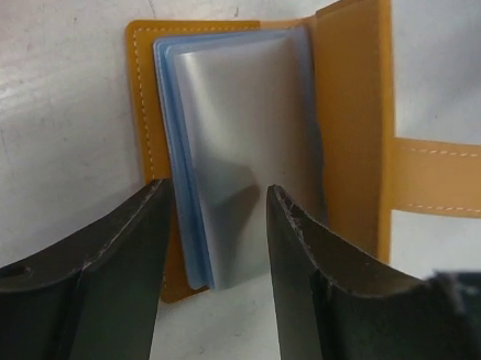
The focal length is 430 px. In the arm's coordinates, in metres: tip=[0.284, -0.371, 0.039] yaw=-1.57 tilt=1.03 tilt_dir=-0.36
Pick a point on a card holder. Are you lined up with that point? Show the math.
Card holder: at (379, 173)
Going straight down, the gripper lands at: (200, 192)
Offset right in the picture ~ 0.035 m
Offset up in the picture ~ 0.007 m
Picture right, in the arm's axes = (cos(yaw), sin(yaw)) = (cos(-1.57), sin(-1.57)) = (0.001, -1.000)
Picture up, in the arm's axes = (-sin(yaw), cos(yaw)) = (1.000, 0.001)
Move = offset right * picture right + offset up * picture up = 0.035 * (0.001, -1.000) + 0.007 * (1.000, 0.001) = (0.007, -0.035) m
New position = tip + move = (0.284, -0.371) + (0.007, -0.035) = (0.291, -0.406) m
Distance to move = sqrt(0.007**2 + (-0.035)**2) = 0.036 m
Lined up (within 0.02 m)? 0.036 >= 0.02, so no
